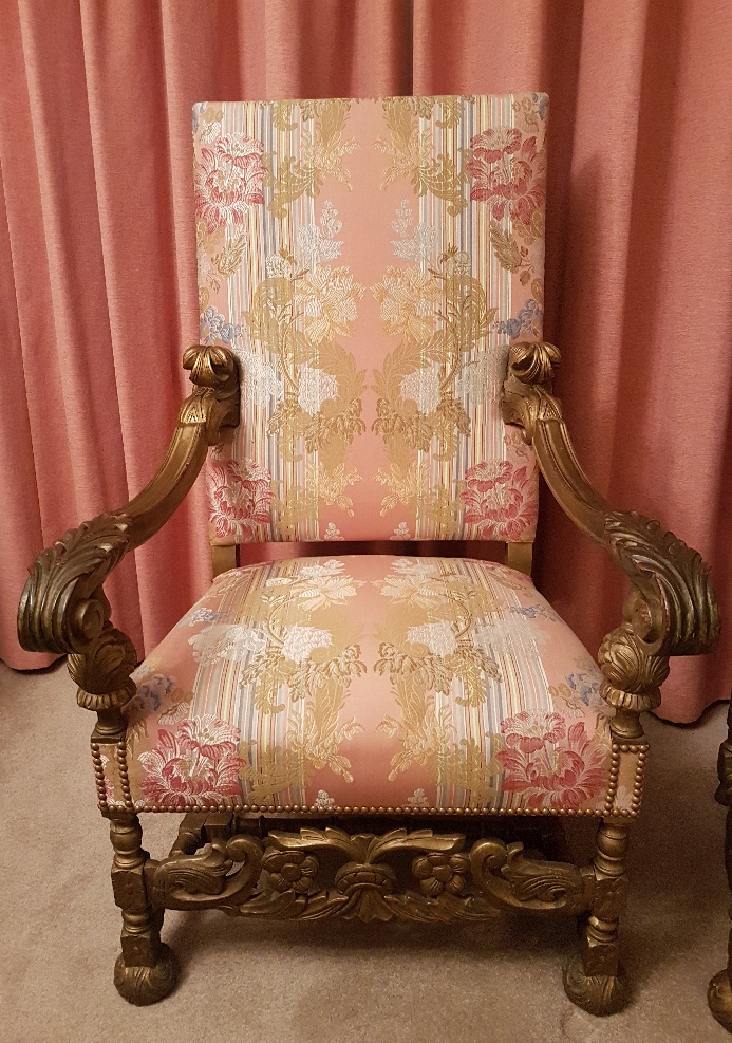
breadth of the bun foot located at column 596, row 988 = 8.4 cm
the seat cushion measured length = 52.5 cm
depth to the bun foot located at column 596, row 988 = 121.8 cm
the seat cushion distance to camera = 109.6 cm
